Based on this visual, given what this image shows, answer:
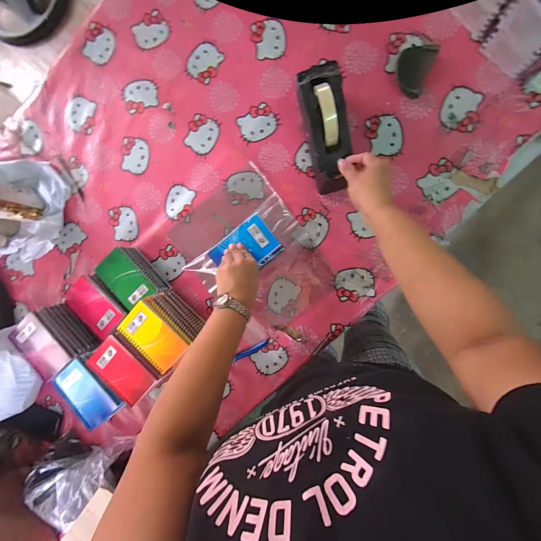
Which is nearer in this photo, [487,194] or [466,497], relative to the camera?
[466,497]

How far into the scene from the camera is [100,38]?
577 mm

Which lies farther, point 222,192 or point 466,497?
point 222,192

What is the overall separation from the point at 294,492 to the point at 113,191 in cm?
67.2

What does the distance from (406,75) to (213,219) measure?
0.479m

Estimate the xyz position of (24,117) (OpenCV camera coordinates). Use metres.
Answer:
(-0.591, -0.367, 0.616)

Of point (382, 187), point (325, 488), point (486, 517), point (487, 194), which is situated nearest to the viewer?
point (486, 517)

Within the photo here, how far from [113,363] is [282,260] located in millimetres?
406

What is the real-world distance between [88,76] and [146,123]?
18.3 centimetres

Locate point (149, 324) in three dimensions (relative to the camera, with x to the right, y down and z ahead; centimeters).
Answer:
(-23.9, 10.6, 50.6)

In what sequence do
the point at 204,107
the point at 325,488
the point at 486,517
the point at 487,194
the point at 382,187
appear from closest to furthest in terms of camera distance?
the point at 486,517 → the point at 325,488 → the point at 382,187 → the point at 487,194 → the point at 204,107

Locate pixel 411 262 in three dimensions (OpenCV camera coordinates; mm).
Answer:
(190, -11, 345)

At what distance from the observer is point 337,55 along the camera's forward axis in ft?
1.711

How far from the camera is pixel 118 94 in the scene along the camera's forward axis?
1.923 feet

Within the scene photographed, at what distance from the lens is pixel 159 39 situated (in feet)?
1.883

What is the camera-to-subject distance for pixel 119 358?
51.6 centimetres

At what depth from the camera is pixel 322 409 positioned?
25.3 cm

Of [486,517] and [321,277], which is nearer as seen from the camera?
[486,517]

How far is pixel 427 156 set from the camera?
20.36 inches

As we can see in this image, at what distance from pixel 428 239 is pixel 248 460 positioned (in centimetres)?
31.8

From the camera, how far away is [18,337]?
0.532m

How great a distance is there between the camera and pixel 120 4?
567mm

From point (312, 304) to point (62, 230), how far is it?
619 mm
